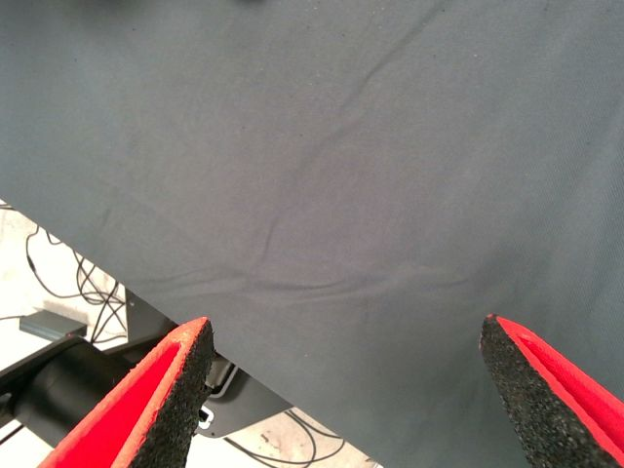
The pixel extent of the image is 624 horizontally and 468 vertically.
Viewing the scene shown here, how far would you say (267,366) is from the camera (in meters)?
0.26

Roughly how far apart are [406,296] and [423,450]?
0.10m

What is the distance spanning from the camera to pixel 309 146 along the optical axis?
0.757 ft

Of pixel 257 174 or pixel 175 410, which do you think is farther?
pixel 257 174

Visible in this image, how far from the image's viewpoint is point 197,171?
0.819 ft

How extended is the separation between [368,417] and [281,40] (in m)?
0.24

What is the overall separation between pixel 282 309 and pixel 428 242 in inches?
4.07

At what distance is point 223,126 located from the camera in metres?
0.24

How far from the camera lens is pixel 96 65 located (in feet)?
0.84

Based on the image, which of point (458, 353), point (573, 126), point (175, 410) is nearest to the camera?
point (175, 410)

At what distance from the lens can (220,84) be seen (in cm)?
23.7

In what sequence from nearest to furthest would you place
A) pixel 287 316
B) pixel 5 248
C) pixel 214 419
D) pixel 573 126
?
pixel 573 126
pixel 287 316
pixel 214 419
pixel 5 248

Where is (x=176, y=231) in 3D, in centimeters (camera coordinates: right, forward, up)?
(-9.5, 26.0, 0.7)

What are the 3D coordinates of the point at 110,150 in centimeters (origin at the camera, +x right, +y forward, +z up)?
(-14.3, 26.2, 6.4)

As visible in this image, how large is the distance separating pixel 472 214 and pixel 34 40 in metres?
0.32

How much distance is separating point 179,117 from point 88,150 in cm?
7.7

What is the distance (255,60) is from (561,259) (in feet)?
0.70

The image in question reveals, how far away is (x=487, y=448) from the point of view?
230 mm

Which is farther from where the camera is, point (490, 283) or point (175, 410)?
point (490, 283)

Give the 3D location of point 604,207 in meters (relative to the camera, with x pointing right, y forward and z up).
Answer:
(0.155, 0.198, 0.018)

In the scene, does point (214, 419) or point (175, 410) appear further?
point (214, 419)

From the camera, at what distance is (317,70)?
0.731 ft

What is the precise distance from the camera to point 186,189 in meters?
0.25
